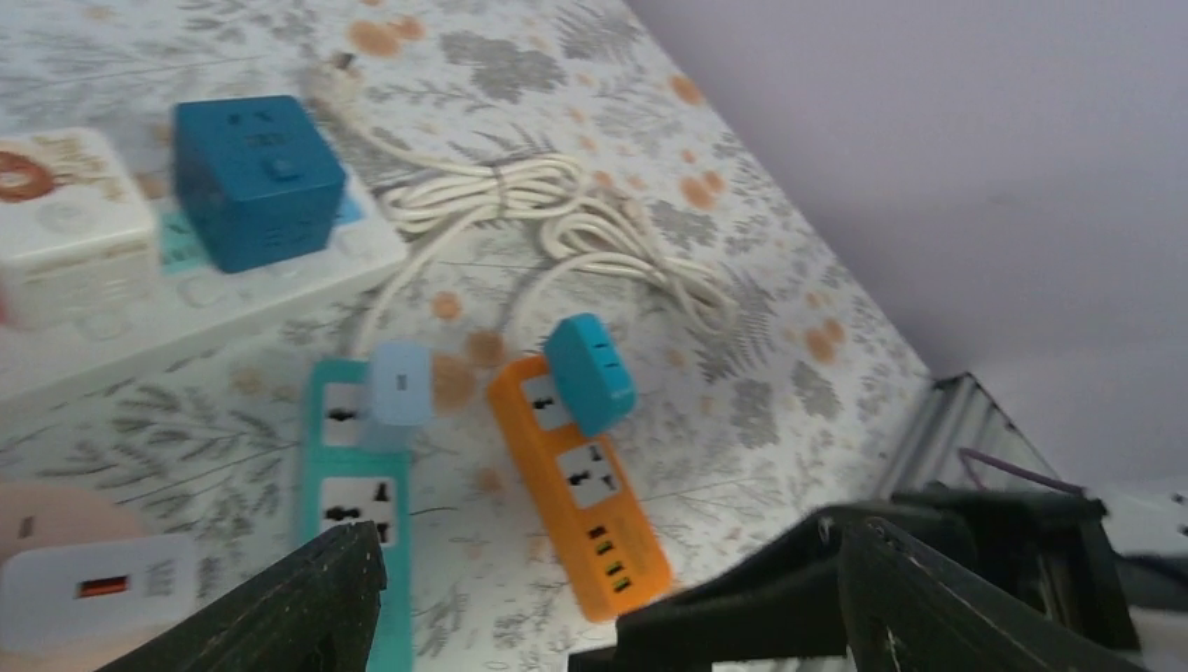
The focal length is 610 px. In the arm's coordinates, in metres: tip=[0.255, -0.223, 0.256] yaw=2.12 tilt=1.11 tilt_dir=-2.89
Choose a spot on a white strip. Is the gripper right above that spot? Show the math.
White strip: at (182, 301)
Spot straight below the gripper: below the picture
Offset right in the picture ≈ -0.110 m
Offset up in the picture ≈ 0.152 m
Picture right, in the arm's axes = (cos(yaw), sin(yaw)) = (cos(2.12), sin(2.12)) = (-0.522, 0.853)
Picture up, in the arm's axes = (-sin(yaw), cos(yaw)) = (-0.853, -0.522)
Move = offset right × picture right + offset up × picture up = -0.110 × (-0.522, 0.853) + 0.152 × (-0.853, -0.522) = (-0.072, -0.173) m
Target = tip + move = (0.255, -0.223) + (-0.072, -0.173) = (0.183, -0.396) m
Distance to move = √((-0.072)² + (-0.173)²) = 0.187 m
Lined up (within 0.02 m)? 0.187 ≥ 0.02, so no
